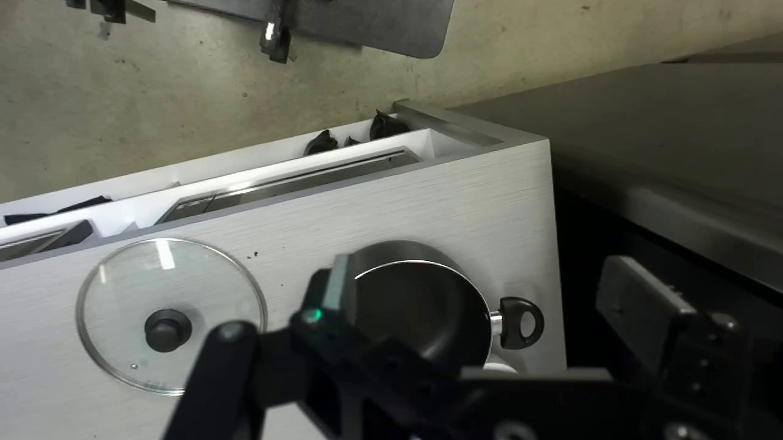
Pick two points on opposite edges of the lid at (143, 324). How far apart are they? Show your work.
True size: about 24.8 cm
Edge pixels: (96, 362), (230, 258)
Apparent size = sqrt((230 - 96)^2 + (362 - 258)^2) = 170 px
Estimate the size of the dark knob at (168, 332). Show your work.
True size: about 5.5 cm
Edge pixels: (168, 309), (168, 351)
Apparent size = 351 - 309 = 42 px
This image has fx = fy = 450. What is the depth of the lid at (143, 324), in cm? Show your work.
Distance from the camera = focal length * true size / apparent size = 450 * 24.8 / 170 = 65.6 cm
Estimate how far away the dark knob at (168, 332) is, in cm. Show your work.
Distance from the camera = focal length * true size / apparent size = 450 * 5.5 / 42 = 58.9 cm
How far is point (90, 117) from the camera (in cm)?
139.3
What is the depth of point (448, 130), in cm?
93.3
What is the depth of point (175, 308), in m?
0.64
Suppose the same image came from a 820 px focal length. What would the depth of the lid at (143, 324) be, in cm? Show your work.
Distance from the camera = focal length * true size / apparent size = 820 * 24.8 / 170 = 119.6 cm
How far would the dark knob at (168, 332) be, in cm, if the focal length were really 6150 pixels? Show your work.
Distance from the camera = focal length * true size / apparent size = 6150 * 5.5 / 42 = 805.4 cm
